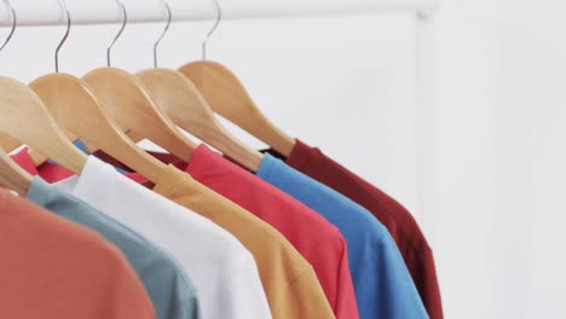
The distance from the camera to the wooden hanger @ (92,122) comes out to 1.54 m.
